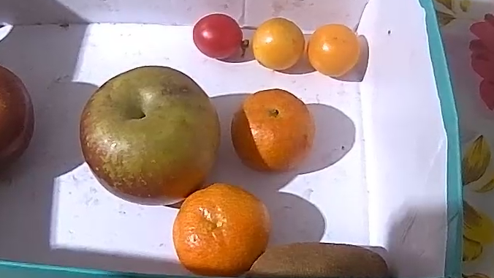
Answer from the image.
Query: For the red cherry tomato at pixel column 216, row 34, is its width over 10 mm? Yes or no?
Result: yes
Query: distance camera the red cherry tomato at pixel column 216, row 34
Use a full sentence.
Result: From the lens, the red cherry tomato at pixel column 216, row 34 is about 317 mm away.
